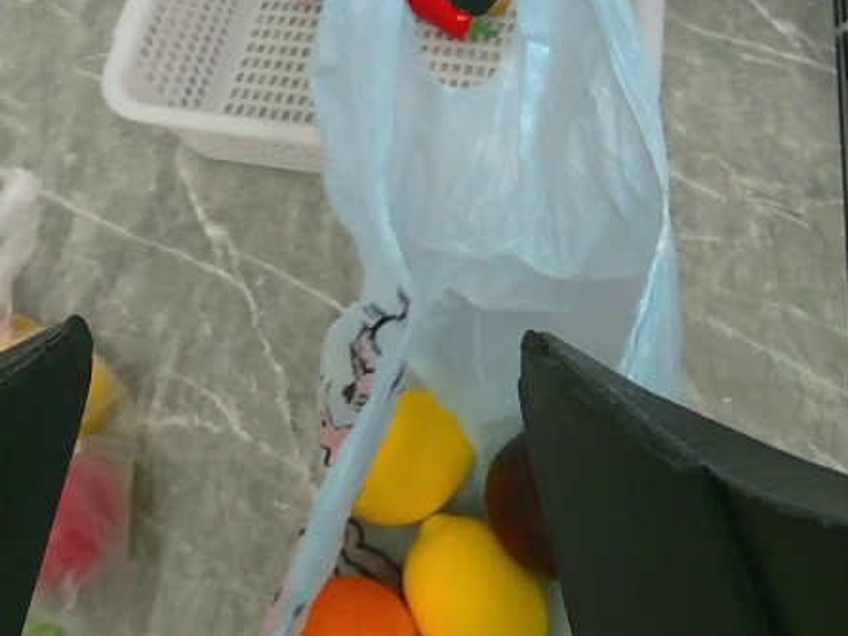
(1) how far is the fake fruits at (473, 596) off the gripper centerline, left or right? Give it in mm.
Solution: right by 76 mm
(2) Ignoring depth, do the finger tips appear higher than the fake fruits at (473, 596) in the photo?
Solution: yes
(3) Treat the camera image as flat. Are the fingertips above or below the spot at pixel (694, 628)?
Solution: above
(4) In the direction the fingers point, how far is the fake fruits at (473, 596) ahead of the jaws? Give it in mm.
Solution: approximately 25 mm
